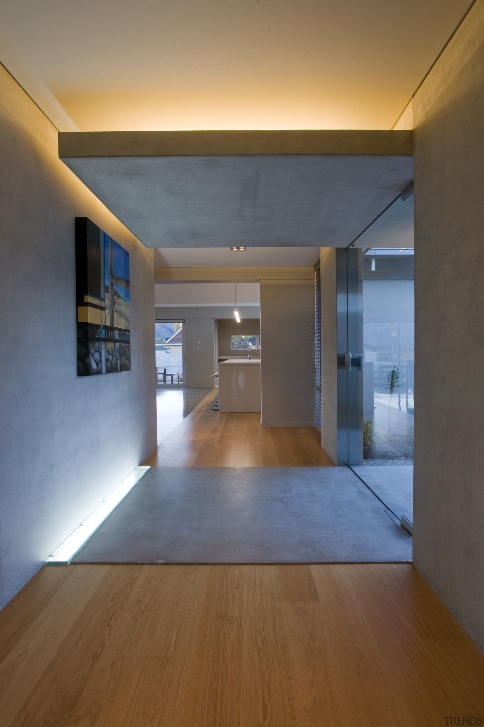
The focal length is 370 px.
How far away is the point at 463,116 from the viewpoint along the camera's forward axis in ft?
4.86

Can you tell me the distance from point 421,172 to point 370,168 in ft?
0.93

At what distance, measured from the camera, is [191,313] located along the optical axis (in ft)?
38.4

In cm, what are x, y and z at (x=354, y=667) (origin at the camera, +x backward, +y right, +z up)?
(-130, 40, -108)

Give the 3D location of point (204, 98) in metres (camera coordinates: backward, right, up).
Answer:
(-2.02, -0.20, 1.45)

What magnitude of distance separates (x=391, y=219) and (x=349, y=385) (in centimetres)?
162

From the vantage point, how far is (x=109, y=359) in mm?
2750

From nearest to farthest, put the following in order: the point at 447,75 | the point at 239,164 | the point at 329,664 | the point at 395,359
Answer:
the point at 329,664 → the point at 447,75 → the point at 239,164 → the point at 395,359

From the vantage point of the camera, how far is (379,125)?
225cm

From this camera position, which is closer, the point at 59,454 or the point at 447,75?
the point at 447,75

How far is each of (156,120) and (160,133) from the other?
1.46ft

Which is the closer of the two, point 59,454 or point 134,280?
point 59,454

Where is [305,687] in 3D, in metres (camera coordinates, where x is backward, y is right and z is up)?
(-1.23, 0.21, -1.09)

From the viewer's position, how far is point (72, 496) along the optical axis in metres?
2.25

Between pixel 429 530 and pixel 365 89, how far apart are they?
2266mm

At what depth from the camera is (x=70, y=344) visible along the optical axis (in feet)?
7.36

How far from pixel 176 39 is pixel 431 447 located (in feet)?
7.14

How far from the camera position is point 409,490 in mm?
2654

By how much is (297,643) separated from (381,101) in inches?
105

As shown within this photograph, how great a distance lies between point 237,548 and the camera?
2096mm

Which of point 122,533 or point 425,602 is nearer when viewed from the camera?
point 425,602

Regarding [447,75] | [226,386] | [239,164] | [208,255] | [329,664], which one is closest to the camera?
[329,664]

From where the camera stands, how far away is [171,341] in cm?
1368
